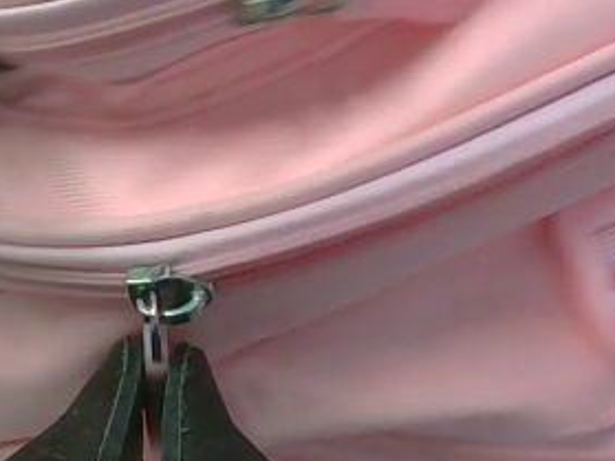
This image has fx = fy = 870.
distance from camera to the point at (219, 336):
15 centimetres
sensor-to-point at (541, 93) distance:
14 centimetres
the point at (219, 336) distance from the point at (541, 93):
7 centimetres
distance the point at (272, 378) to the point at (587, 65):
7 centimetres
the point at (272, 378) depth estimate:
16 centimetres
the point at (166, 367) range from camera:
13 centimetres
further back: the point at (47, 126) or the point at (563, 371):
The point at (563, 371)
estimated depth of the point at (587, 65):
15 centimetres
